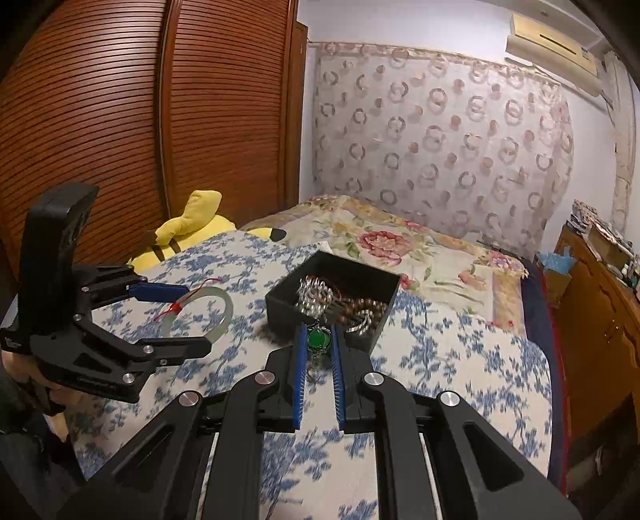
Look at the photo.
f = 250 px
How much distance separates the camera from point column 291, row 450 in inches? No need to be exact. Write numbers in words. Seven inches
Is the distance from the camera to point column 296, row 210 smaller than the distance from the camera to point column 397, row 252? No
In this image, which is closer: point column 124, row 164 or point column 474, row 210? Point column 124, row 164
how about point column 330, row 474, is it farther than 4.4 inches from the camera Yes
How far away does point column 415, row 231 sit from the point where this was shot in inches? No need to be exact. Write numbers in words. Fifty inches
